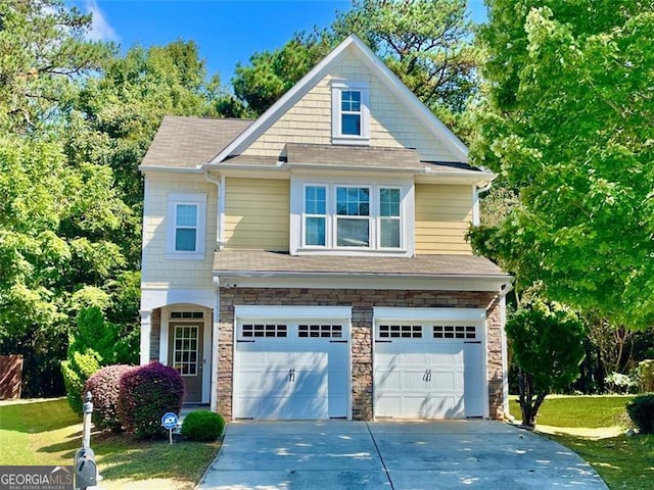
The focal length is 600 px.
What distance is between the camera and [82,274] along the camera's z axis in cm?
2253

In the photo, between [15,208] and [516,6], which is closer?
[516,6]

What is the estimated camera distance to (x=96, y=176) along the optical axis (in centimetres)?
2048

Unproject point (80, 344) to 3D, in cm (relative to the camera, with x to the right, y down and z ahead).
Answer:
(-644, 260, 1569)

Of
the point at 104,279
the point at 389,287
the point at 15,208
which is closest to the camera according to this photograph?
the point at 389,287

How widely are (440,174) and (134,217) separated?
13353 mm

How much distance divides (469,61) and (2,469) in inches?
1024

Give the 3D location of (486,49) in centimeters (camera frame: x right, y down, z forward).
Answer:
(313, -383, 1175)

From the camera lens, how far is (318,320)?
13.7m

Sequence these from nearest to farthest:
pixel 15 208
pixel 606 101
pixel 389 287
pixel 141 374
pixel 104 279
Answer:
pixel 606 101 < pixel 141 374 < pixel 389 287 < pixel 15 208 < pixel 104 279

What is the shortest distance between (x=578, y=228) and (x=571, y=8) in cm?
376

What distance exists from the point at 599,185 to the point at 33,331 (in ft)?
69.6

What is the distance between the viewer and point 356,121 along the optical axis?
1598cm

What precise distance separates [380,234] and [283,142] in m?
3.58

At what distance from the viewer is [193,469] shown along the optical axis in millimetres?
9258

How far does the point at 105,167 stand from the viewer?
68.8 feet

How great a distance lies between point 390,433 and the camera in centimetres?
1191

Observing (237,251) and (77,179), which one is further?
(77,179)

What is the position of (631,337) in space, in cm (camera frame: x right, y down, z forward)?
(1064, 324, 2103)

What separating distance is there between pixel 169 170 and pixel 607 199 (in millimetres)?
11194

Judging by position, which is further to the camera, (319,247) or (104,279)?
(104,279)

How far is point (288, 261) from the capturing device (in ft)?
45.9

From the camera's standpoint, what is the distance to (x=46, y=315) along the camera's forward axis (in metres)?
18.5
